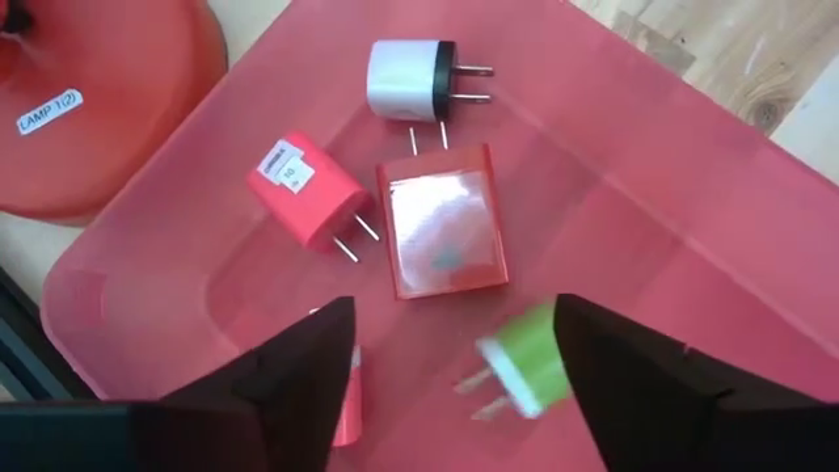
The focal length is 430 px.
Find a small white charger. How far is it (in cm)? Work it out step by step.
Position in the image: (414, 67)
Edge pixels: (430, 39), (430, 121)
Apparent span = 121 - 39 = 82 px
Actual span ≈ 3.3 cm
Distance = focal length × actual span / apparent span = 430 × 3.3 / 82 = 17.3 cm
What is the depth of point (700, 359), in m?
0.069
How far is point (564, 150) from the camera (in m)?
0.199
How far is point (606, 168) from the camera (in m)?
0.196
